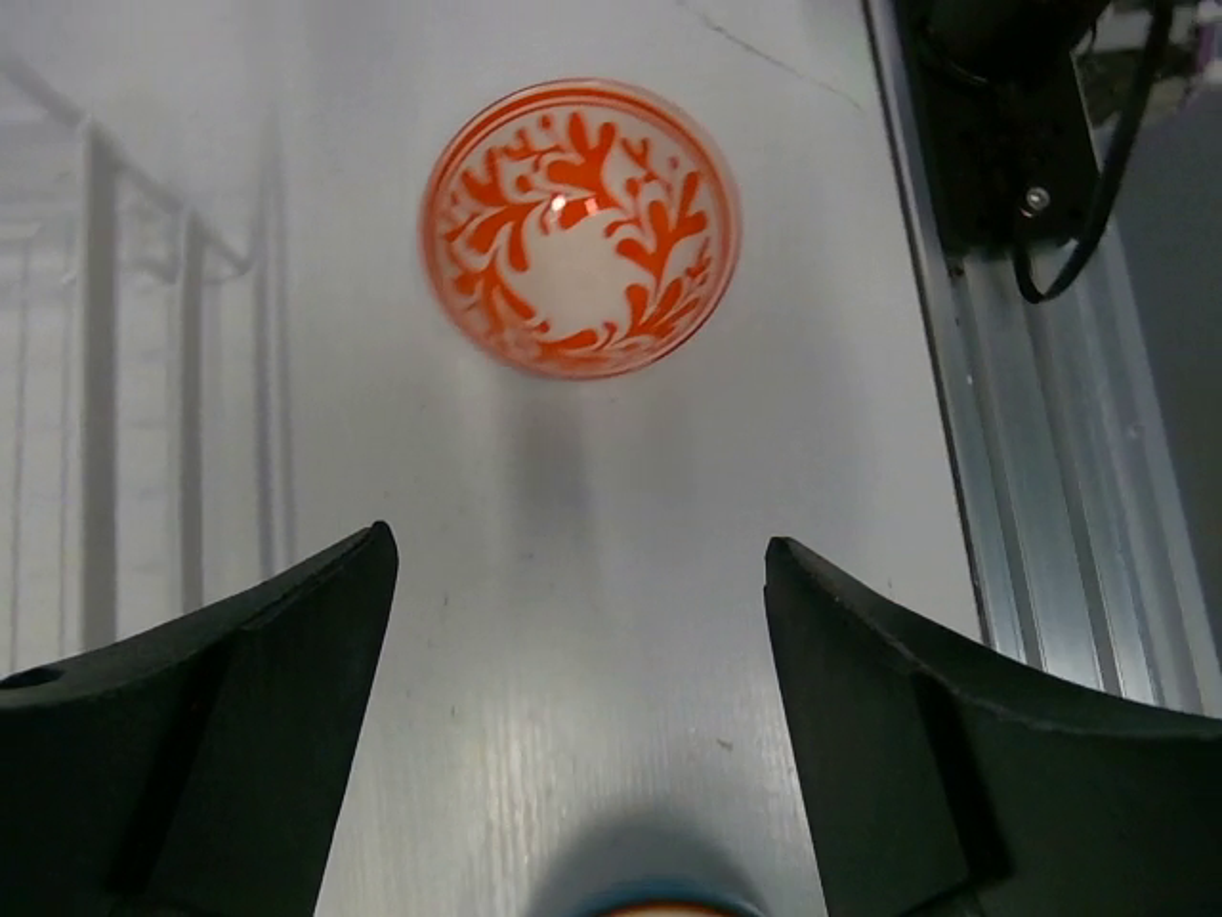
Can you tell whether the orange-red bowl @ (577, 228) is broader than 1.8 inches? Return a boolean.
true
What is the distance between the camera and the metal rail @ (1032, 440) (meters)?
0.312 meters
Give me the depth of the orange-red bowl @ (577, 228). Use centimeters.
31.4 centimeters
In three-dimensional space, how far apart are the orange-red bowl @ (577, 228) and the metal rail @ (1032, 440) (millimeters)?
211 millimeters
